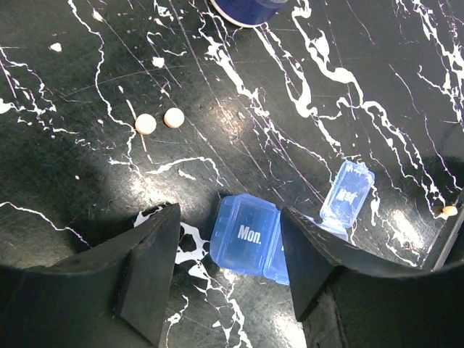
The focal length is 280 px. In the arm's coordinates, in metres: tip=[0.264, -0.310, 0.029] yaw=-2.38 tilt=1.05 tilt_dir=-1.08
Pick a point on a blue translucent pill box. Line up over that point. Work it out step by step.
Blue translucent pill box: at (245, 246)
Where the gripper would land: (229, 213)
Offset right in the picture ≈ 0.007 m
Offset up in the picture ≈ -0.018 m
Picture right, in the arm's axes = (cos(yaw), sin(yaw)) = (cos(-2.38), sin(-2.38)) = (-0.724, -0.690)
Picture up, in the arm's axes = (-sin(yaw), cos(yaw)) = (0.690, -0.724)
Move = offset right × picture right + offset up × picture up = 0.007 × (-0.724, -0.690) + (-0.018) × (0.690, -0.724) = (-0.017, 0.008) m
Target = tip + move = (0.264, -0.310) + (-0.017, 0.008) = (0.247, -0.302) m
Length of the move = √((-0.017)² + 0.008²) = 0.019 m
Lined up before the move (within 0.02 m)? 0.019 < 0.02, so yes
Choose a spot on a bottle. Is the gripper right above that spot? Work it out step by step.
Bottle: at (247, 14)
Where the gripper would land: (229, 213)
Offset right in the picture ≈ 0.009 m
Offset up in the picture ≈ 0.116 m
Picture right, in the arm's axes = (cos(yaw), sin(yaw)) = (cos(-2.38), sin(-2.38)) = (-0.724, -0.690)
Picture up, in the arm's axes = (-sin(yaw), cos(yaw)) = (0.690, -0.724)
Move = offset right × picture right + offset up × picture up = 0.009 × (-0.724, -0.690) + 0.116 × (0.690, -0.724) = (0.074, -0.090) m
Target = tip + move = (0.264, -0.310) + (0.074, -0.090) = (0.338, -0.400) m
Length of the move = √(0.074² + (-0.090)²) = 0.117 m
Lined up (within 0.02 m)? 0.117 ≥ 0.02, so no
